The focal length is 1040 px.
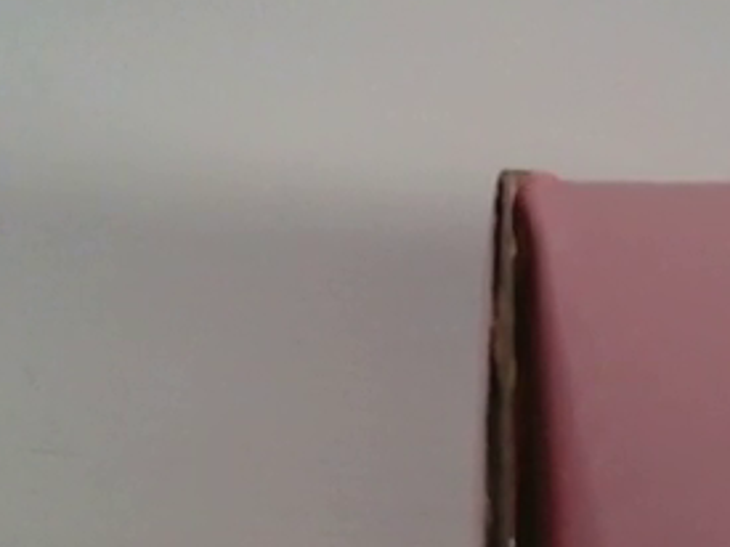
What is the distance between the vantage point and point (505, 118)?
303 millimetres

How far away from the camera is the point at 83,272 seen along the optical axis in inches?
9.86

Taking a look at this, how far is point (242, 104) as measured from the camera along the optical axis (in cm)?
28.9

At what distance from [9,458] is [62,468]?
0.011m

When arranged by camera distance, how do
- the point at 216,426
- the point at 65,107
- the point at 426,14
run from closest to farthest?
the point at 216,426
the point at 65,107
the point at 426,14

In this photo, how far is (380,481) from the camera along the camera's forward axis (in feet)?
0.755

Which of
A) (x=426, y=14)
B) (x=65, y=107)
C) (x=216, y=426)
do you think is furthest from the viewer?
(x=426, y=14)

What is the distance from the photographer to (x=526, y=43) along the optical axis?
324 millimetres

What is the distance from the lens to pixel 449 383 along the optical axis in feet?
0.811

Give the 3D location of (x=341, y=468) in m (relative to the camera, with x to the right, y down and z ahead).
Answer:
(-0.005, 0.043, 0.231)

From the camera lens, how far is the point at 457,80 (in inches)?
12.16

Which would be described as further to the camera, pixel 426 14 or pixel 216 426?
pixel 426 14

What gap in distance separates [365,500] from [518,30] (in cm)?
16.7

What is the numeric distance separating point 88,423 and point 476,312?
0.310 feet

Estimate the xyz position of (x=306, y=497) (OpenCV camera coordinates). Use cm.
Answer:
(-1.2, 4.8, 22.5)

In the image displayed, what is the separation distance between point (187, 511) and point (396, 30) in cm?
16.1

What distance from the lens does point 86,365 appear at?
237 mm

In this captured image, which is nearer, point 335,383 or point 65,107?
point 335,383

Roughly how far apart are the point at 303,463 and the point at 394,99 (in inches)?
4.57

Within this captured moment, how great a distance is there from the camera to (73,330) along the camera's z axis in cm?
24.1

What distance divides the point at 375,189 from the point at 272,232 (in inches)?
1.23

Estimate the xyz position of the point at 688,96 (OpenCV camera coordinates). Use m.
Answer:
(0.102, -0.056, 0.323)
